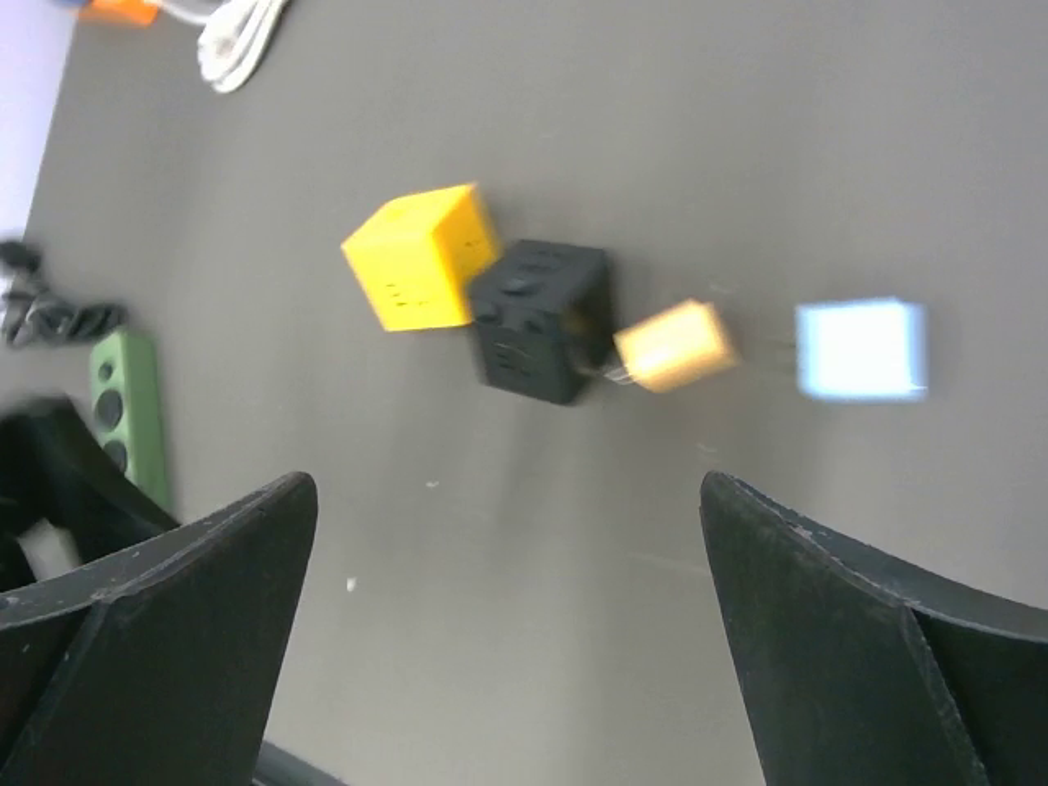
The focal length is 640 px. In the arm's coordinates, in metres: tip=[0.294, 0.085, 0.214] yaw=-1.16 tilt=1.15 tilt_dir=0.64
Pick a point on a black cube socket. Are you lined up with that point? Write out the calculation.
Black cube socket: pixel (544, 315)
Going straight down, the gripper lands at: (695, 515)
Error right in the picture ≈ -0.046 m
Error up in the picture ≈ 0.088 m
Picture right, in the arm's axes = (cos(yaw), sin(yaw)) = (cos(-1.16), sin(-1.16)) = (0.399, -0.917)
Picture up, in the arm's axes = (-sin(yaw), cos(yaw)) = (0.917, 0.399)
Move = error right × picture right + error up × picture up = -0.046 × (0.399, -0.917) + 0.088 × (0.917, 0.399) = (0.062, 0.077) m
Goal = tip + move = (0.294, 0.085) + (0.062, 0.077) = (0.356, 0.162) m
Distance to move = √(0.062² + 0.077²) = 0.099 m
Lined up (within 0.02 m)? 0.099 ≥ 0.02, so no
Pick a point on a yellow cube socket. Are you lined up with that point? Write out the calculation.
Yellow cube socket: pixel (416, 254)
Going straight down, the gripper lands at: (695, 515)
Error right in the picture ≈ -0.121 m
Error up in the picture ≈ 0.135 m
Picture right, in the arm's axes = (cos(yaw), sin(yaw)) = (cos(-1.16), sin(-1.16)) = (0.399, -0.917)
Picture up, in the arm's axes = (-sin(yaw), cos(yaw)) = (0.917, 0.399)
Move = error right × picture right + error up × picture up = -0.121 × (0.399, -0.917) + 0.135 × (0.917, 0.399) = (0.076, 0.165) m
Goal = tip + move = (0.294, 0.085) + (0.076, 0.165) = (0.370, 0.250) m
Distance to move = √(0.076² + 0.165²) = 0.182 m
Lined up (within 0.02 m)? 0.182 ≥ 0.02, so no
